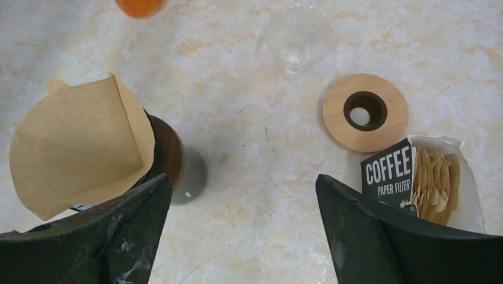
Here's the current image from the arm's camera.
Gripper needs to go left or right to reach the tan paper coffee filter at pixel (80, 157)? Left.
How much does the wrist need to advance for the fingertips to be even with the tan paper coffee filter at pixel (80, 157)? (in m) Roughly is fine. 0.05 m.
